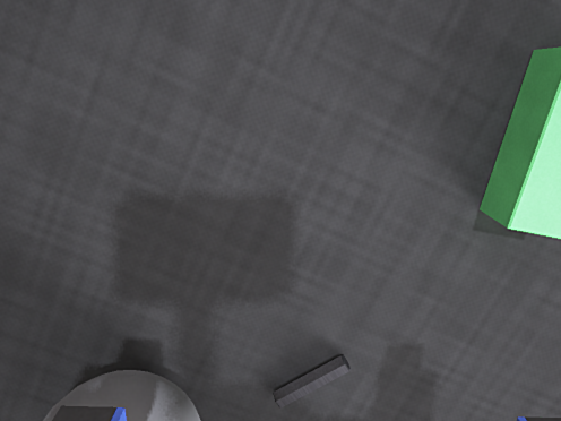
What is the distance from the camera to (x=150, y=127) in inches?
6.64

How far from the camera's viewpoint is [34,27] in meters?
0.158

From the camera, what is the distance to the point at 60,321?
19.4cm

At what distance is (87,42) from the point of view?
0.523ft

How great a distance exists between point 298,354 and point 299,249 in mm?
52

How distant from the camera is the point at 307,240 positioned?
0.183m

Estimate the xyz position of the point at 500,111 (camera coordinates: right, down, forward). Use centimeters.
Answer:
(8.7, -3.9, 16.7)

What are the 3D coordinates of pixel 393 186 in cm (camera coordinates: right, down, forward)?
(4.6, -1.0, 17.6)

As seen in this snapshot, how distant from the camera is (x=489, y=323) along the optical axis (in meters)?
0.195

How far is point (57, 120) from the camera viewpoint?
0.551ft

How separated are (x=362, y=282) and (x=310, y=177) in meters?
0.053

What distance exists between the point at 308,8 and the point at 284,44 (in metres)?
0.015

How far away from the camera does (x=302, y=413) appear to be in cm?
20.9

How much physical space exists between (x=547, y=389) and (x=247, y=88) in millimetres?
199
